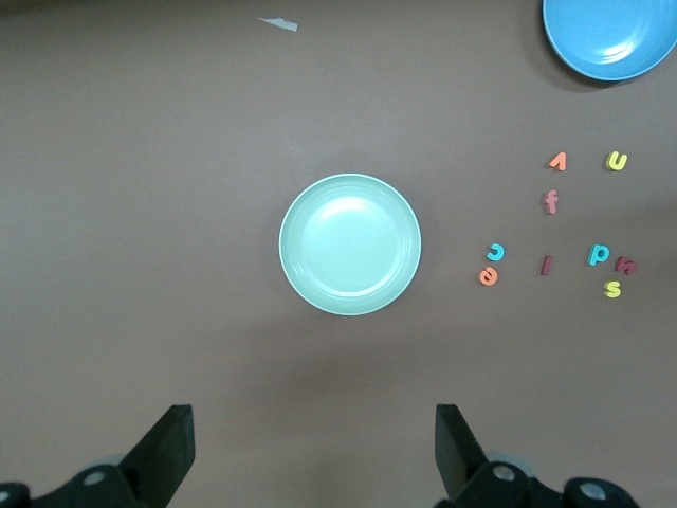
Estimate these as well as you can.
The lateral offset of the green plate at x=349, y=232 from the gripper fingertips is 0.8 in to the right.
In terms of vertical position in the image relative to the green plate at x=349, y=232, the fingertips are further down.
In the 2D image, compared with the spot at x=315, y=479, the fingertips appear higher.
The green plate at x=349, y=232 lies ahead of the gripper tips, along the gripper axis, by 17.0 in.
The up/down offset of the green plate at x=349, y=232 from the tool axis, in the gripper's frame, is 2.5 in up.
